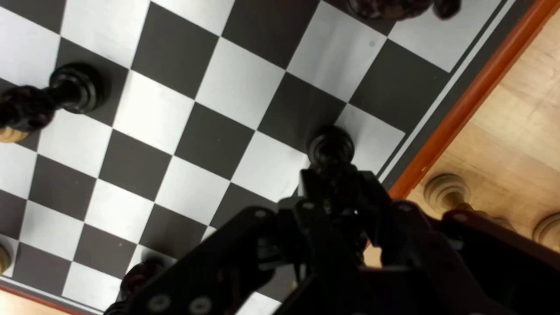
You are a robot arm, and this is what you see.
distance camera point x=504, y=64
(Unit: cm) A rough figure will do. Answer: About 17 cm.
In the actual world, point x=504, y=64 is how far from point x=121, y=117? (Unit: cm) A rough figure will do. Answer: About 22 cm.
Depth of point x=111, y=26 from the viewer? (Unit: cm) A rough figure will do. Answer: About 17 cm.
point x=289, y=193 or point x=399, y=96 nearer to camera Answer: Point x=399, y=96.
